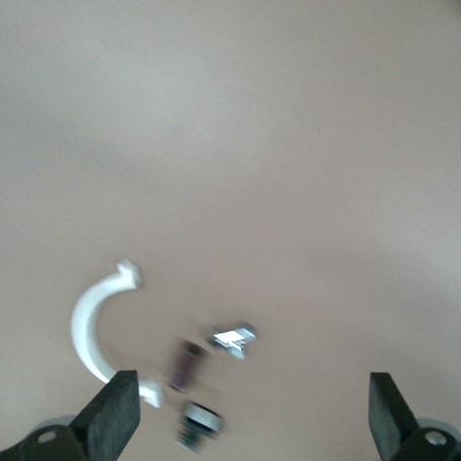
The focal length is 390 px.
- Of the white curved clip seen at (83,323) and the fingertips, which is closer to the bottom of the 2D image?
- the fingertips
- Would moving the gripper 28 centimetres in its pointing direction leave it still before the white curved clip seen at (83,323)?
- yep
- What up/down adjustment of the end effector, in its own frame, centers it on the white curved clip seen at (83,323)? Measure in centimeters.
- 7 centimetres down
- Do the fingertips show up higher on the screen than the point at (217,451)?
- yep
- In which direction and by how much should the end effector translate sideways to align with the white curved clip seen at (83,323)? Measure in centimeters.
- 26 centimetres to the left
